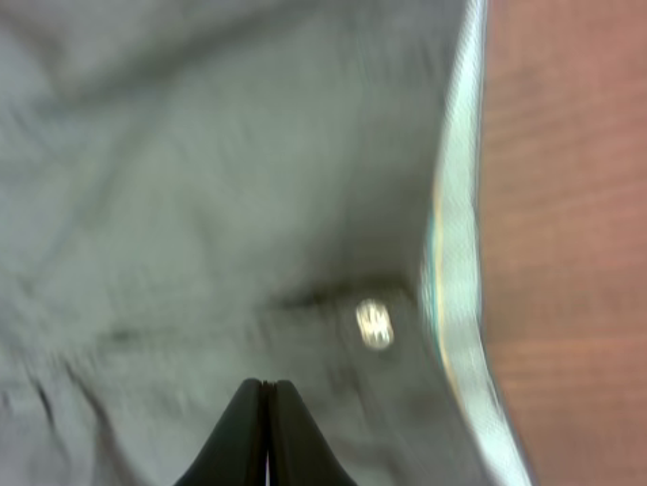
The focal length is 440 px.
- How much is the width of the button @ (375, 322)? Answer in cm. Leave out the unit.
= 1.6
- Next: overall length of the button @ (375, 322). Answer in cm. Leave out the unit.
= 2.7
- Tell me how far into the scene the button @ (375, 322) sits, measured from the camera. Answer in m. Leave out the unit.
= 0.223
